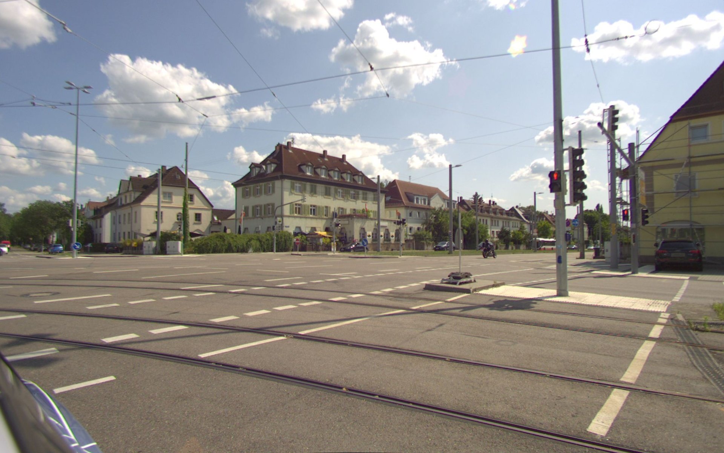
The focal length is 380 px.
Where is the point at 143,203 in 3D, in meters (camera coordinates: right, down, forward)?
(-31.71, -3.11, 55.97)

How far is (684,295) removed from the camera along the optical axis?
33.5 ft

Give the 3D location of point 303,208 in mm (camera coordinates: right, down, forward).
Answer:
(-7625, -2353, 54068)

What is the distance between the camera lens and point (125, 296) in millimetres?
8987

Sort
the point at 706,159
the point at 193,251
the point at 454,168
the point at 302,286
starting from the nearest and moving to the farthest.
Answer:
the point at 302,286
the point at 706,159
the point at 454,168
the point at 193,251

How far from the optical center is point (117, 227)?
6661 centimetres

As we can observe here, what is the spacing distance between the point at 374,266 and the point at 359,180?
45.7m

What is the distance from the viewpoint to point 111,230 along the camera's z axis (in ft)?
230

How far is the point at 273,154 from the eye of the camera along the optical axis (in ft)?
195

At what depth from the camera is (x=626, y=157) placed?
56.7 feet

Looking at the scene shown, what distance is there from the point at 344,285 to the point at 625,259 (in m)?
23.2

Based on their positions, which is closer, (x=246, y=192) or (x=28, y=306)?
(x=28, y=306)

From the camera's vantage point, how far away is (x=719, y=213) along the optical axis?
71.7 feet

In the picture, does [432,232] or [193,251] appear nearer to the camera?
[193,251]

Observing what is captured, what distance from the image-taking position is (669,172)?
23.7 meters

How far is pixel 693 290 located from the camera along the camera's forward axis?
11.5 meters

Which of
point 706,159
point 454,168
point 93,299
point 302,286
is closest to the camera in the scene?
point 93,299

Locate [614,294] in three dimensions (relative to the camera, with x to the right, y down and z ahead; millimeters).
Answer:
(6700, 1751, 9755)

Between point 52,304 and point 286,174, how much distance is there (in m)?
45.6

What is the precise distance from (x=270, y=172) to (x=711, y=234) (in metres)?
47.2

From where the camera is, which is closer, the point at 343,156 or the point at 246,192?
the point at 246,192

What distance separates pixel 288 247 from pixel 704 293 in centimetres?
4017

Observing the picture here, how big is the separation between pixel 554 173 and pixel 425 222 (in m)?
65.7
